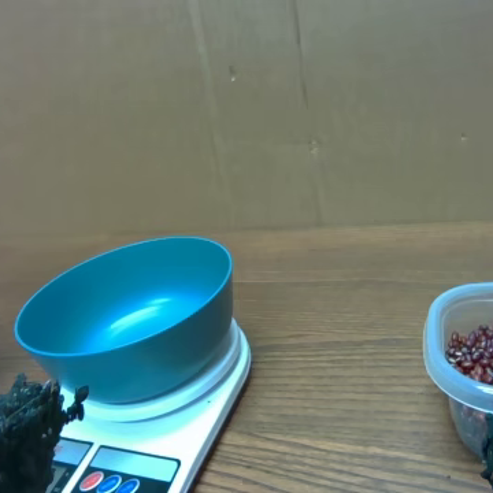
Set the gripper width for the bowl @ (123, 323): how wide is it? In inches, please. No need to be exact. 5
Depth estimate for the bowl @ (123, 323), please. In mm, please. 411
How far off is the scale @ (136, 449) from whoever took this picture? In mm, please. 304
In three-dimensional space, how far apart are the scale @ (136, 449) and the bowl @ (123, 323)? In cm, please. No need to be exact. 13
